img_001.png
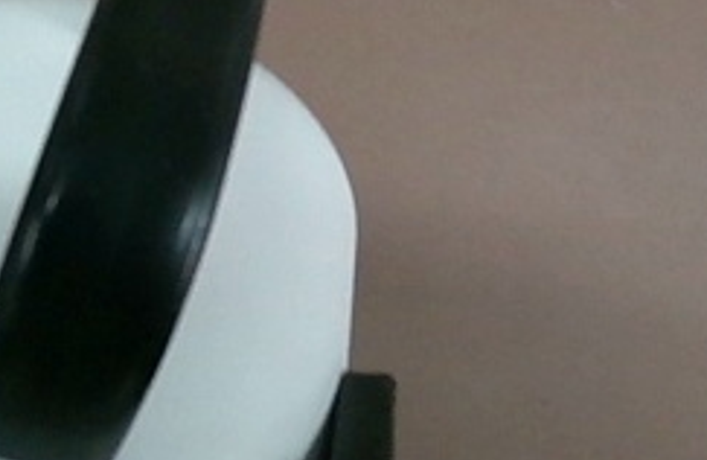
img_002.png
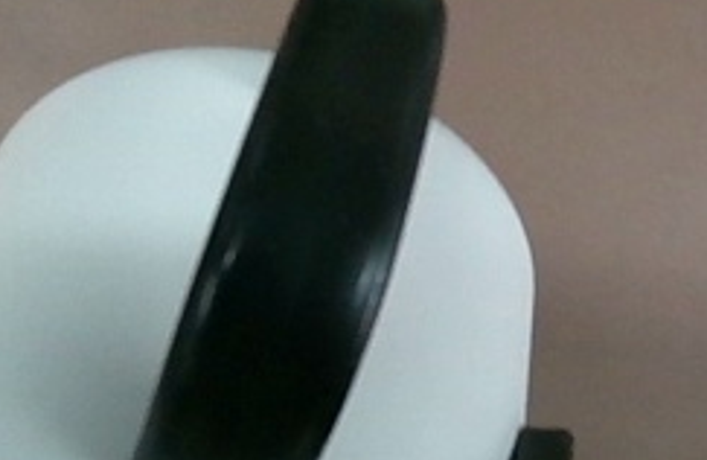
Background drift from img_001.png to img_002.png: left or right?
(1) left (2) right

(2) right

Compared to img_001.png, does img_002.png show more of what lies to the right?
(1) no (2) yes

(1) no

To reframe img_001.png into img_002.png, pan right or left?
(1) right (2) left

(2) left

